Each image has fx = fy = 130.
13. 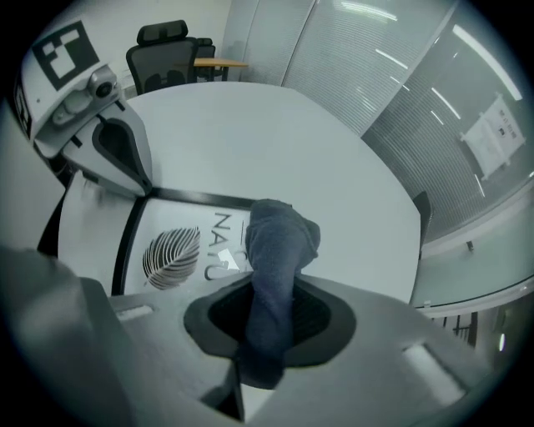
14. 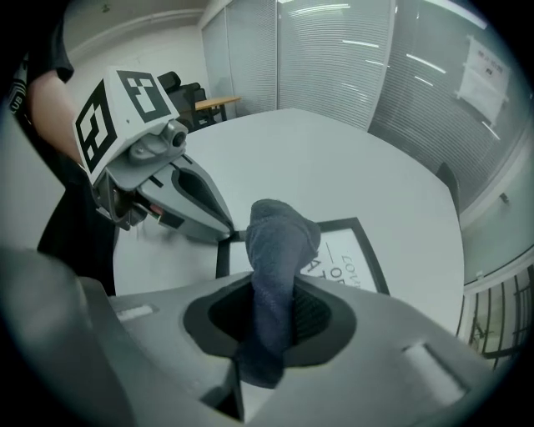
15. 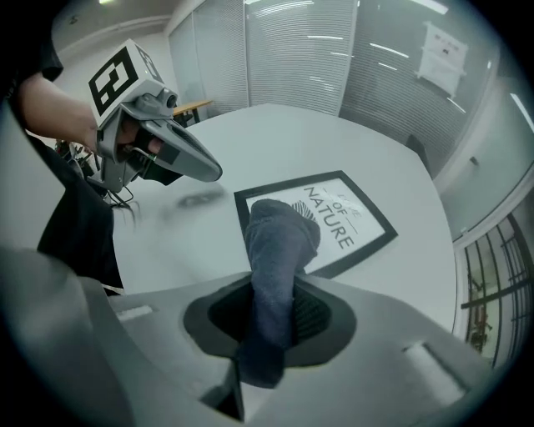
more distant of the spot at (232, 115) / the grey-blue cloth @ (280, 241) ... the spot at (232, 115)
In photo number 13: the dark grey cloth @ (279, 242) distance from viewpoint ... 9.5 centimetres
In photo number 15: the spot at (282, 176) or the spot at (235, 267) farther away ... the spot at (282, 176)
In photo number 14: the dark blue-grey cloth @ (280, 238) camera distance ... 9.8 centimetres
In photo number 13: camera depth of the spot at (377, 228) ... 22.1 centimetres
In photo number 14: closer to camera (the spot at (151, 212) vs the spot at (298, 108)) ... the spot at (151, 212)
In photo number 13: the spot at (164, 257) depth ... 11.0 centimetres
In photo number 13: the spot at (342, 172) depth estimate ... 26.9 centimetres
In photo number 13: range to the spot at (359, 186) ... 26.6 centimetres
